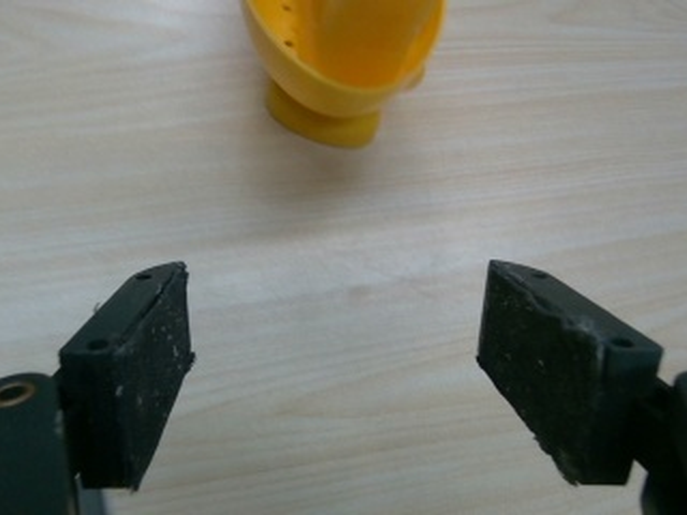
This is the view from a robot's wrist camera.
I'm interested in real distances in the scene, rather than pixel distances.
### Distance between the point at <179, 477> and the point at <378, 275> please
roughly 97 mm

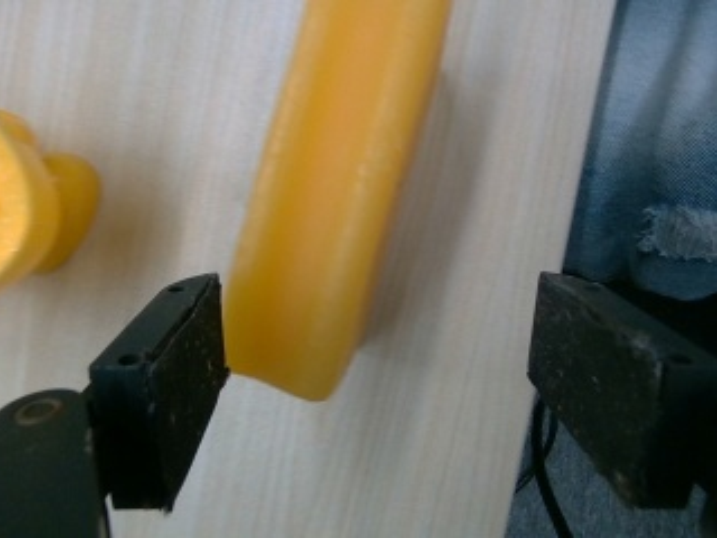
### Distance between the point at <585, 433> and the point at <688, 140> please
roughly 175 mm

